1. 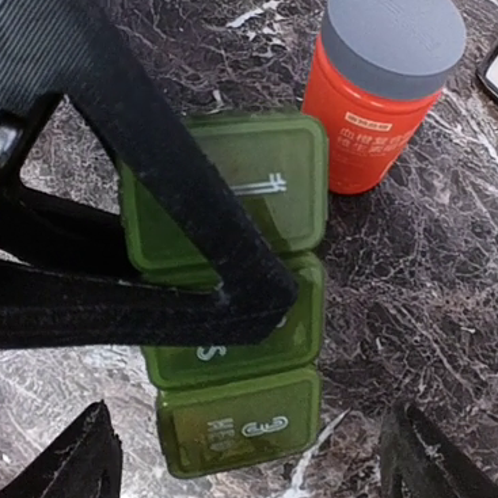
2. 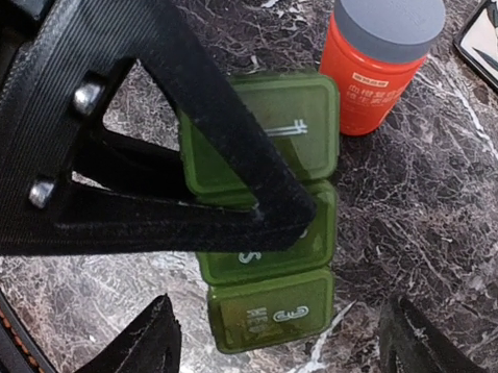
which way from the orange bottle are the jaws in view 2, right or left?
left
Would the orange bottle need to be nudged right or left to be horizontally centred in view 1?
left
